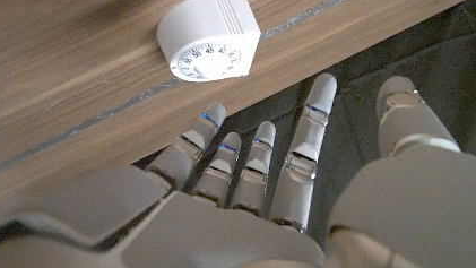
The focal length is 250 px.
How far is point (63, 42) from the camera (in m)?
0.20
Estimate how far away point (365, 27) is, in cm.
45.6
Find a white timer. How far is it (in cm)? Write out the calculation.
Location: (208, 48)
Opposite edges: (162, 50), (258, 27)
Size in the image = √((258 − 162)² + (50 − 27)²) = 99 px
Real size ≈ 9.1 cm
Distance from the camera = focal length × real size ÷ size in the image = 250 × 9.1 ÷ 99 = 23.0 cm
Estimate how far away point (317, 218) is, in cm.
59.9
